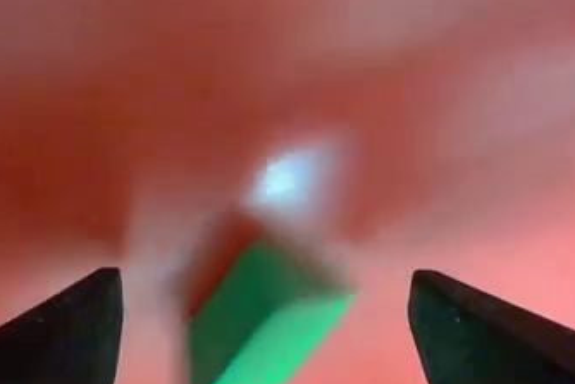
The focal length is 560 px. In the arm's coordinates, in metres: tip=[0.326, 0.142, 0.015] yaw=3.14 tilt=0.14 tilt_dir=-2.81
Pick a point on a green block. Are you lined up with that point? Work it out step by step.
Green block: at (248, 312)
Going straight down, the gripper lands at: (256, 268)
Error right in the image ≈ -0.003 m
Error up in the image ≈ -0.009 m
Image right, in the arm's axes = (cos(yaw), sin(yaw)) = (cos(3.14), sin(3.14)) = (-1.000, 0.002)
Image up, in the arm's axes = (-sin(yaw), cos(yaw)) = (-0.002, -1.000)
Move = error right × image right + error up × image up = -0.003 × (-1.000, 0.002) + (-0.009) × (-0.002, -1.000) = (0.003, 0.009) m
Target = tip + move = (0.326, 0.142) + (0.003, 0.009) = (0.329, 0.151) m
Length of the move = √(0.003² + 0.009²) = 0.009 m
Lined up (within 0.02 m)? 0.009 < 0.02, so yes
